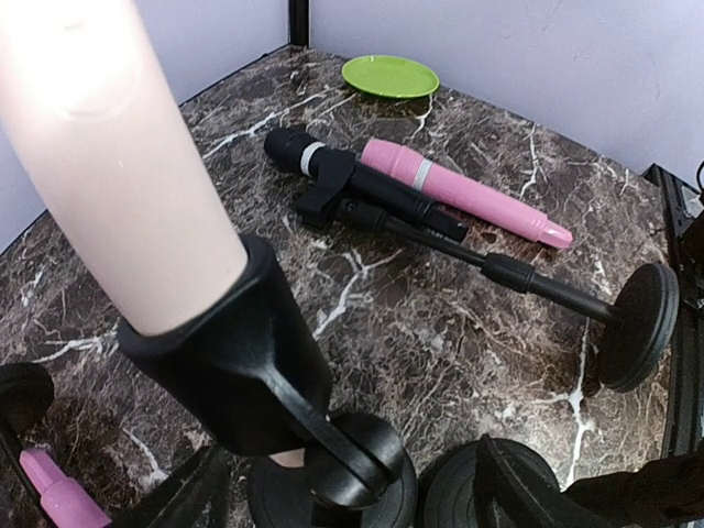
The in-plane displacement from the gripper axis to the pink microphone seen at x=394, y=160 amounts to 1.9 inches to the right and 1.4 inches up.
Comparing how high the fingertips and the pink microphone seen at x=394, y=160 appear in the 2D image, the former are lower.
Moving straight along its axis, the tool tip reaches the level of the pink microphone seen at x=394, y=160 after 12.3 inches.
